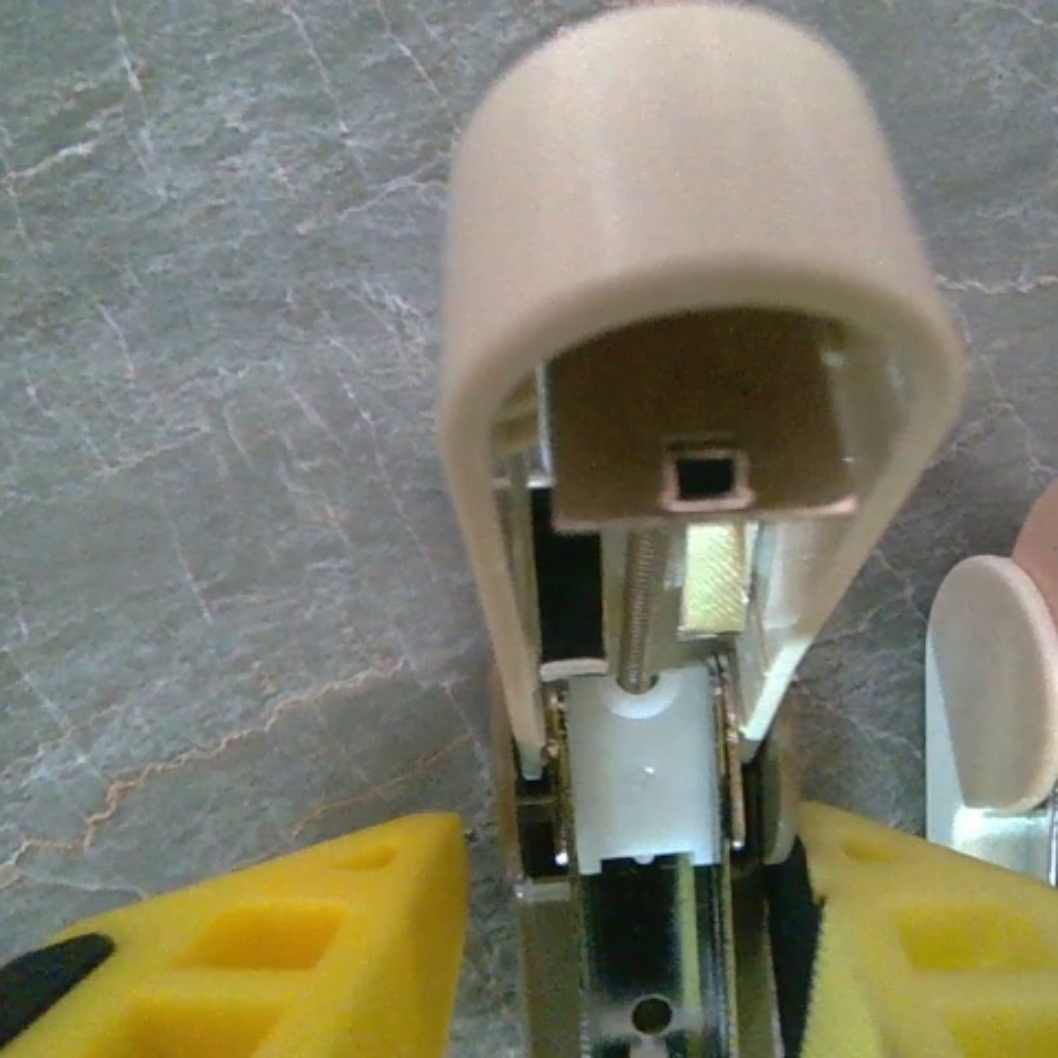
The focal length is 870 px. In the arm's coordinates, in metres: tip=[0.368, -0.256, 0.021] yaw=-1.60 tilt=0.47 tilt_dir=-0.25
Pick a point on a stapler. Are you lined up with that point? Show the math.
Stapler: pixel (704, 369)
Spot straight below the gripper: (613, 852)
Gap right in the picture ≈ 0.001 m
Gap up in the picture ≈ 0.043 m
Picture right, in the arm's axes = (cos(yaw), sin(yaw)) = (cos(-1.60), sin(-1.60)) = (-0.029, -1.000)
Picture up, in the arm's axes = (-sin(yaw), cos(yaw)) = (1.000, -0.029)
Move = gap right × picture right + gap up × picture up = 0.001 × (-0.029, -1.000) + 0.043 × (1.000, -0.029) = (0.043, -0.002) m
Goal = tip + move = (0.368, -0.256) + (0.043, -0.002) = (0.411, -0.258) m
Length of the move = √(0.043² + (-0.002)²) = 0.043 m
Lined up (within 0.02 m)? 0.043 ≥ 0.02, so no
